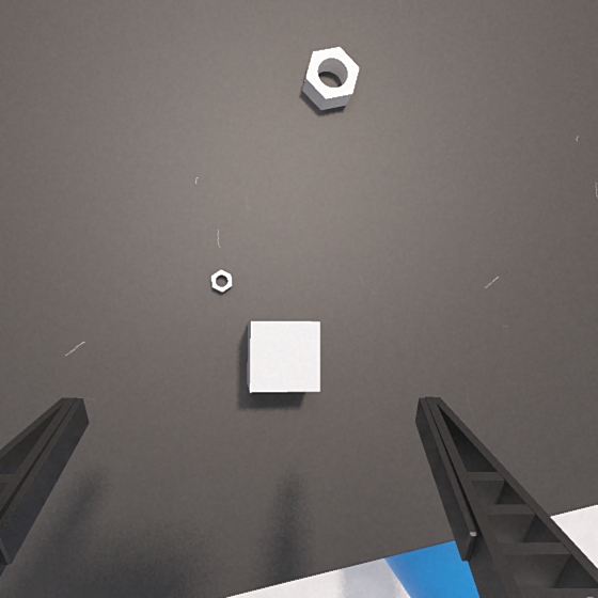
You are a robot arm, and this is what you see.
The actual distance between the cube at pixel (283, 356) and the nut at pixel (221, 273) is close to 0.057 metres.
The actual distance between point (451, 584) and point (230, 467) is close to 0.348 metres.
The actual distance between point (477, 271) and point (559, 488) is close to 0.132 metres.
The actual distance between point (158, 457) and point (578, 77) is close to 0.327 metres.
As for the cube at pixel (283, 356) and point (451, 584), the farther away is point (451, 584).
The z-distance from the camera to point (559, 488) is 0.267 metres.
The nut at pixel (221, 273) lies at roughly 0.241 metres from the camera.
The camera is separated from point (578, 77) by 0.285 metres.
